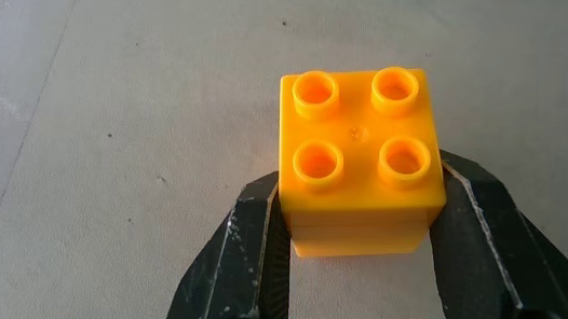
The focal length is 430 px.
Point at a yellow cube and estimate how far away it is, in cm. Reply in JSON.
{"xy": [362, 186], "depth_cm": 8.4}
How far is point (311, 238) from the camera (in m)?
0.102
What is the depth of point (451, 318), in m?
0.083
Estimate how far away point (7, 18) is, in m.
0.135
